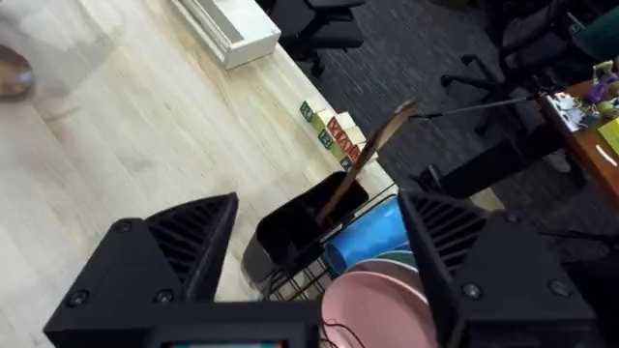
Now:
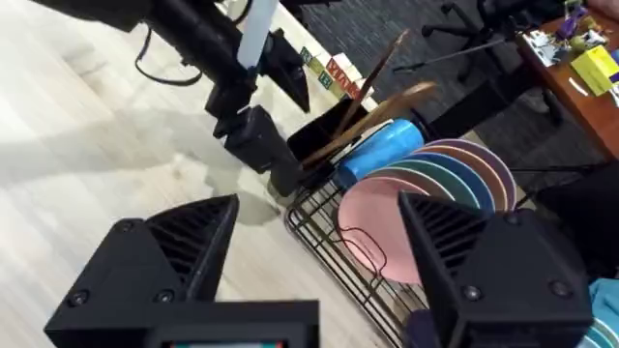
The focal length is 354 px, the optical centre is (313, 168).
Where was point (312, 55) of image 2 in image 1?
[313, 111]
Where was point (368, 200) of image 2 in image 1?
[357, 293]
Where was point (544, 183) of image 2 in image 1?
[564, 251]
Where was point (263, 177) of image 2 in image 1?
[239, 252]
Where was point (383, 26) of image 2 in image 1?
[401, 73]
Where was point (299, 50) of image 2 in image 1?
[299, 104]
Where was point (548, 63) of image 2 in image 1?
[574, 128]
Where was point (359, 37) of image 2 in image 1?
[376, 82]
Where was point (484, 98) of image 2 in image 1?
[502, 156]
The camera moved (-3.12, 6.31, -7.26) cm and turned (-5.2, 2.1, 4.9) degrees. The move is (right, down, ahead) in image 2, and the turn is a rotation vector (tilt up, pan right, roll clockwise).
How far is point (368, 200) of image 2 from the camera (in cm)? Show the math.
In image 1: (357, 293)
Lens distortion: small
Without the rotation = (357, 293) rotated by (5.2, -2.1, -4.9) degrees = (352, 254)
Disparity in y = 254 - 200 = 54 px
Pixels from centre = 254 - 168 = 86 px
Depth = (focal length · move down - pixels from centre · move ahead) / disparity = (354 · 6.31 - 86 · (-7.26)) / 54 = (2233.74 - (-624.36)) / 54 = 2858.1 / 54 = 52.9 cm
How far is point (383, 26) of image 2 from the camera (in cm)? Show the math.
In image 1: (401, 73)
Lens distortion: small
Without the rotation = (401, 73) rotated by (5.2, -2.1, -4.9) degrees = (380, 32)
Disparity in y = 32 - 26 = 6 px, too small to triangulate
Estimated depth ≈ 230.6 cm
